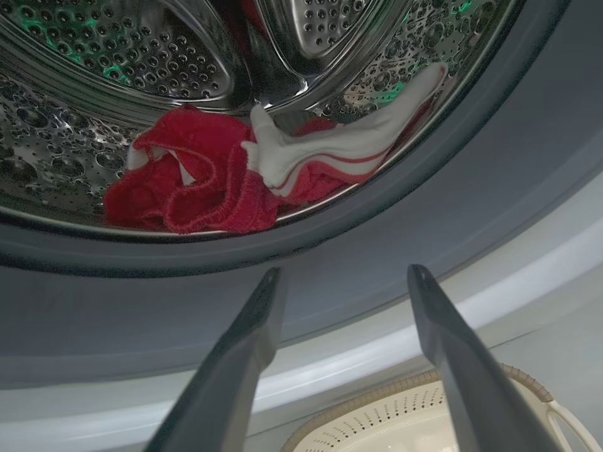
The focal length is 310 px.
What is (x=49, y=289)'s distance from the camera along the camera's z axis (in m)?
0.126

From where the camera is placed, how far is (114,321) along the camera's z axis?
0.124 metres

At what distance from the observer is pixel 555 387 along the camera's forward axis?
0.364m

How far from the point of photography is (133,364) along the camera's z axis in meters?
0.119

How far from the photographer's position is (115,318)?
12.5cm

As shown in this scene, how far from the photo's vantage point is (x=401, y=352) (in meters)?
0.183

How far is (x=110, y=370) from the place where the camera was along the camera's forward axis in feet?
0.381

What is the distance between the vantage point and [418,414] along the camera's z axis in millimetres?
305

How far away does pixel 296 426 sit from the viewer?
0.833 ft
